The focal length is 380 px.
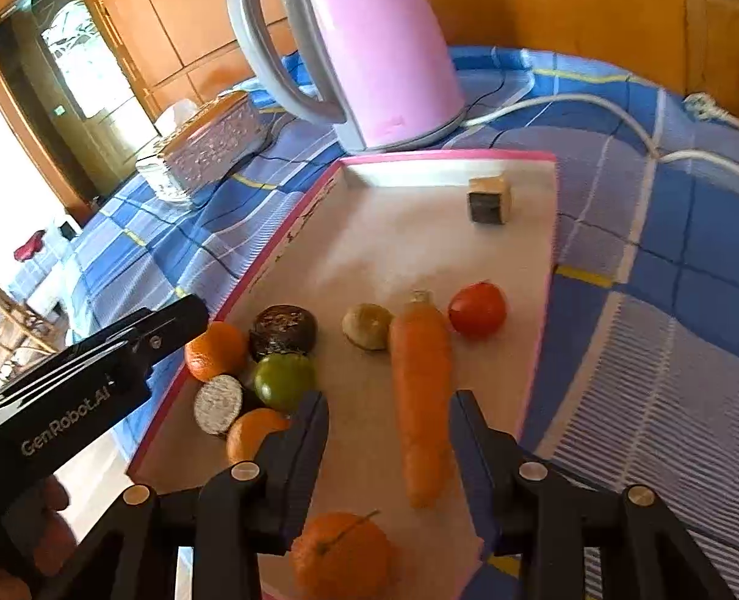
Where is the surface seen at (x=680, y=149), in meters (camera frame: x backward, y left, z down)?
(-0.235, -0.282, -0.139)

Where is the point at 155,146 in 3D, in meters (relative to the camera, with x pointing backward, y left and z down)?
(-0.426, 0.298, -0.211)

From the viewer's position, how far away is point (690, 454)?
0.12 meters

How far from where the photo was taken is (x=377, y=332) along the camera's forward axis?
0.20 meters

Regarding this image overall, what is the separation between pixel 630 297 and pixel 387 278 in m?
0.15

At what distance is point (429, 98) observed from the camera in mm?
310

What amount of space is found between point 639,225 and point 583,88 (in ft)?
0.79

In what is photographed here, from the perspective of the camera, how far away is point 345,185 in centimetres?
32.4

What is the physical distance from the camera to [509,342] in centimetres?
18.3

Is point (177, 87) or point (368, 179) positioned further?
point (177, 87)

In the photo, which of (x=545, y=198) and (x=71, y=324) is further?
(x=71, y=324)

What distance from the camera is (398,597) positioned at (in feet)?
0.40

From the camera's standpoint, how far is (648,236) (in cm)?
19.7

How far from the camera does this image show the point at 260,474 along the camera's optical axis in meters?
0.08

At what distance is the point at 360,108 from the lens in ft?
1.03

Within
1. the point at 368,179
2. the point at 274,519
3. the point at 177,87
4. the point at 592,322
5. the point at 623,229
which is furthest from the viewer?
the point at 177,87

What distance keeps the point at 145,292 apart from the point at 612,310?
42.2cm

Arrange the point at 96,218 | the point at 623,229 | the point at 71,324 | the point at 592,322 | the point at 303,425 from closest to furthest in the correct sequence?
the point at 303,425
the point at 592,322
the point at 623,229
the point at 71,324
the point at 96,218

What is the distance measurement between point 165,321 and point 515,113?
14.28 inches

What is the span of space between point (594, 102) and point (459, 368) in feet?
1.11

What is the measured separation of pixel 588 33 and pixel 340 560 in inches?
20.25

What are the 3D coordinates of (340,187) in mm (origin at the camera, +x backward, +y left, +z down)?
(-322, 26, -99)

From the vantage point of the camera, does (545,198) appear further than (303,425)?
Yes
